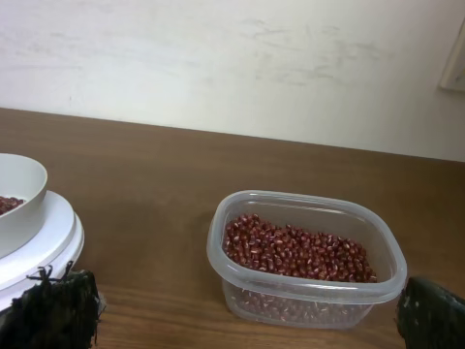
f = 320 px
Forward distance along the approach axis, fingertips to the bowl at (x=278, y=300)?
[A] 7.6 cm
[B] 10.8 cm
B

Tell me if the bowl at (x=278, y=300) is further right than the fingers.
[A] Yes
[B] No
A

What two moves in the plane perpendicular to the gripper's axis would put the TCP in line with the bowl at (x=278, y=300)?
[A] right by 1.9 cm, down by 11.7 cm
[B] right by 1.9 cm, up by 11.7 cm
A

